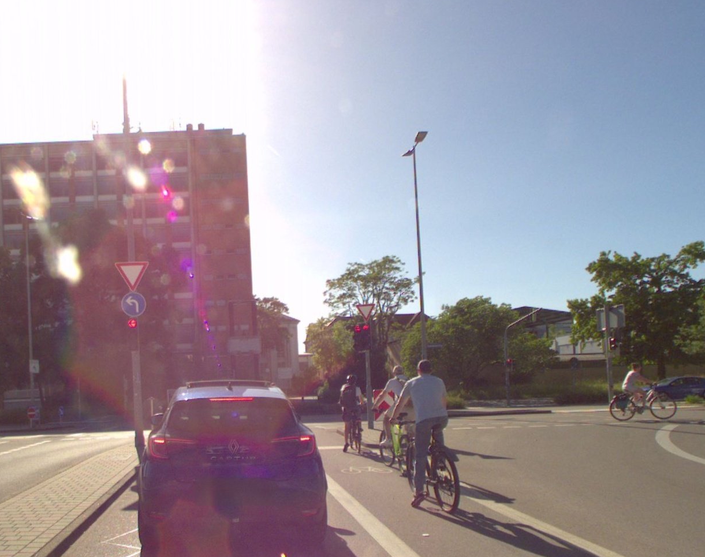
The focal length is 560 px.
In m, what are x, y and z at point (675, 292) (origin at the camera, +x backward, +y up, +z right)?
(-52.75, -1.76, 24.78)

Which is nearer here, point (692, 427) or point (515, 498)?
point (515, 498)

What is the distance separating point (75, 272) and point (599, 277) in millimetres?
44749

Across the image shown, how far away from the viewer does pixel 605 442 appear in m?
13.9

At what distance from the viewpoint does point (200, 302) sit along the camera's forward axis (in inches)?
3059

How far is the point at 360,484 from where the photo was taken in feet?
27.5

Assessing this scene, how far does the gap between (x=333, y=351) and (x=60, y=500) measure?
70639 millimetres

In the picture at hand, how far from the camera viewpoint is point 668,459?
1143 centimetres

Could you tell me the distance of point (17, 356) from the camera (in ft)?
151

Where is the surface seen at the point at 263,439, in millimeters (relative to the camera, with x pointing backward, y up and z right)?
(-4780, -1388, -794)

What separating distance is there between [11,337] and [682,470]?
49.1 m

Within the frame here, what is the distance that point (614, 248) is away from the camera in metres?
53.0

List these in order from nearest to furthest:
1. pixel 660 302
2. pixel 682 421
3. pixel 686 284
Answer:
pixel 682 421, pixel 660 302, pixel 686 284

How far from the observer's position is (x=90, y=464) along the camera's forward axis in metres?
9.18

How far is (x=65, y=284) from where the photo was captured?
46.0 m

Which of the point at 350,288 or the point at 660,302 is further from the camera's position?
the point at 350,288

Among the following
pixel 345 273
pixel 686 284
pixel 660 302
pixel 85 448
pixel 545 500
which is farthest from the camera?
pixel 345 273

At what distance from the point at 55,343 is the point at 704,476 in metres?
46.7

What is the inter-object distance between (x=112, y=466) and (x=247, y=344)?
48.4 m

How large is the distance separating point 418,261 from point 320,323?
5356cm

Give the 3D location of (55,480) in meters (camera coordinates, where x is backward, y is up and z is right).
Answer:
(-7.46, -2.97, -4.51)

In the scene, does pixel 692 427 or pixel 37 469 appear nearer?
pixel 37 469

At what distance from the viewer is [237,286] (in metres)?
79.4
